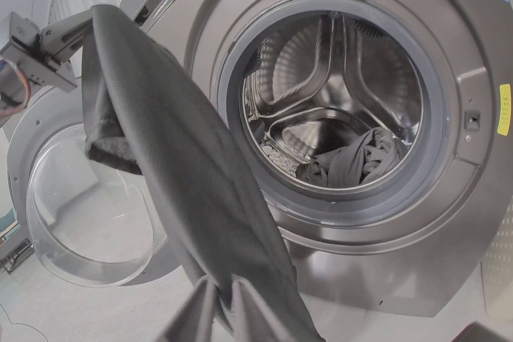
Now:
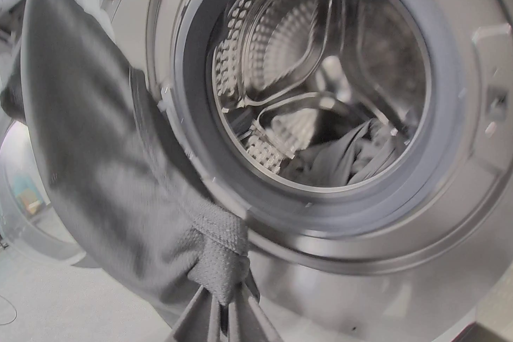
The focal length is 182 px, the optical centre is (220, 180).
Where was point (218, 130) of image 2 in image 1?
[251, 147]
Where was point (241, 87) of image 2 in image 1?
[252, 103]
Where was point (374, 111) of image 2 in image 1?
[375, 119]
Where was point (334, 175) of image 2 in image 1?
[349, 175]
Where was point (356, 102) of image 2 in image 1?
[357, 110]
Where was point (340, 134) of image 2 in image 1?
[345, 139]
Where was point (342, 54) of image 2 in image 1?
[345, 73]
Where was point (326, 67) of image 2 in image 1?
[330, 84]
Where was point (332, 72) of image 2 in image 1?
[336, 87]
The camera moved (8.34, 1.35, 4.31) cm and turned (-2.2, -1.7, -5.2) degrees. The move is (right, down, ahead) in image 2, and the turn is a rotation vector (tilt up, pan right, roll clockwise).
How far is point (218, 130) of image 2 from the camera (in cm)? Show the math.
Match in image 1: (251, 147)
Lens distortion: small
With the camera's turn undone = (251, 147) rotated by (2.2, 1.7, 5.2) degrees = (260, 143)
Shift in x = 260 − 218 = 42 px
Pixels from centre = 260 − 220 = 40 px
Depth = (focal length × move right − pixels from centre × move ahead) / shift = (182 × 8.34 − 40 × 4.31) / 42 = (1517.88 − 172.4) / 42 = 1345.48 / 42 = 32.0 cm
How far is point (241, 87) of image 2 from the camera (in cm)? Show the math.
Match in image 1: (252, 103)
Lens distortion: too large to triangulate
Estimated depth ≈ 50.3 cm
